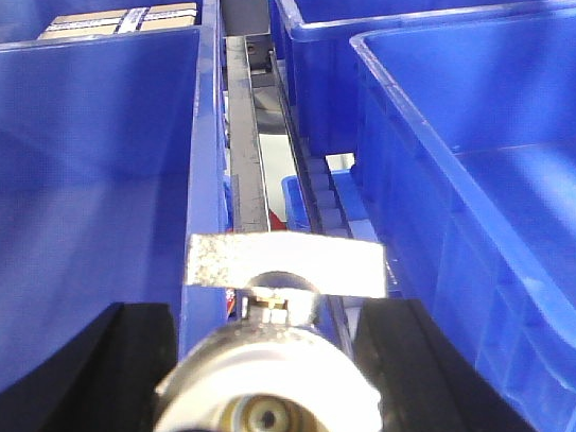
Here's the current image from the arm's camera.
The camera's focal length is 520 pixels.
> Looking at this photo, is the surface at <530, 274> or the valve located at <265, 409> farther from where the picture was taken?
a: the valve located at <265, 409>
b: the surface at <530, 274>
b: the surface at <530, 274>
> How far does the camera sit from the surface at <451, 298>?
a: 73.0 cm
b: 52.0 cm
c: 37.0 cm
c: 37.0 cm
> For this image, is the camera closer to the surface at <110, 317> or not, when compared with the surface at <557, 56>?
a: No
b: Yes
b: Yes
